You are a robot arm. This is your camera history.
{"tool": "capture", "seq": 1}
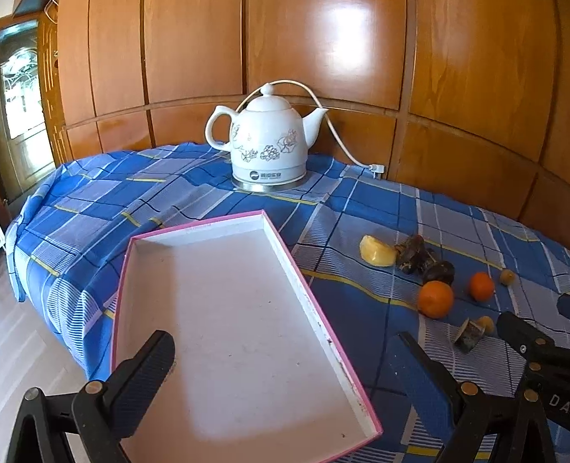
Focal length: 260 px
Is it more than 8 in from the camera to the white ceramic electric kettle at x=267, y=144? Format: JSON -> {"estimate": true}
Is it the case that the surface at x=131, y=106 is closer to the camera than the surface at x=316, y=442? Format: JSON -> {"estimate": false}
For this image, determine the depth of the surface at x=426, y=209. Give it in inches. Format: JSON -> {"estimate_in": 17.7}
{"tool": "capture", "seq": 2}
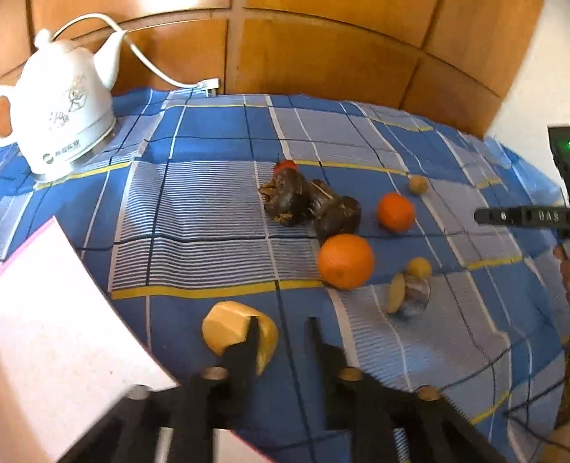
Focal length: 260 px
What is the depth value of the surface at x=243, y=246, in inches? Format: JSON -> {"estimate_in": 7.9}
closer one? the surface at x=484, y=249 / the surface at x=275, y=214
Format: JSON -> {"estimate": "surface at x=275, y=214"}
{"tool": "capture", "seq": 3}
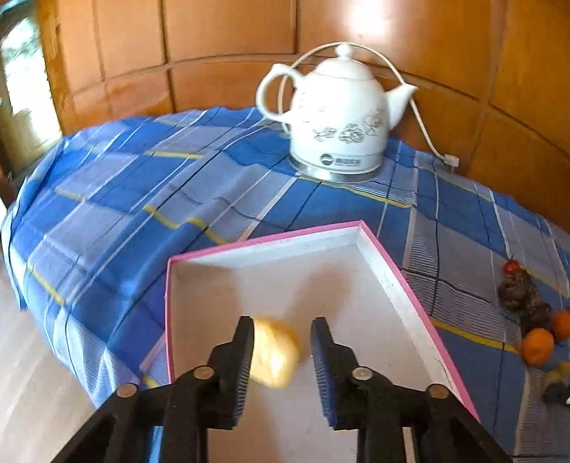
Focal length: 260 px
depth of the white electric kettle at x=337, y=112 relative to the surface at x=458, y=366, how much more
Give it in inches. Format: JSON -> {"estimate_in": 5.6}
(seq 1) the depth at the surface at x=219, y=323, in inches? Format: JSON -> {"estimate_in": 9.1}
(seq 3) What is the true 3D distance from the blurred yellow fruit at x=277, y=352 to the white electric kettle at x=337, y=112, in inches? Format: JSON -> {"estimate_in": 11.1}
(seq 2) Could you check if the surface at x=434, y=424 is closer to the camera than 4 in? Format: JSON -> {"estimate": true}
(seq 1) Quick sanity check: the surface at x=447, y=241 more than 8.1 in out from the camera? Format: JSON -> {"estimate": true}
